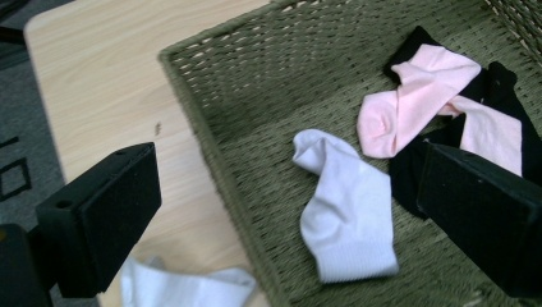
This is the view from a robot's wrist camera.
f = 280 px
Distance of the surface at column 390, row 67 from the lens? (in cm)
31cm from the camera.
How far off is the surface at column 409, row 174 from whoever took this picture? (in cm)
I'd estimate 28cm.
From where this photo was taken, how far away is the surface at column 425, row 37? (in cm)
It's about 32cm away.
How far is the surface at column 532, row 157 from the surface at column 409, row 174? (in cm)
approx 13cm
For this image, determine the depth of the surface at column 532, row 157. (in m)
Roughly 0.28m.
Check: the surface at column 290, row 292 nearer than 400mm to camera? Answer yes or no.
yes
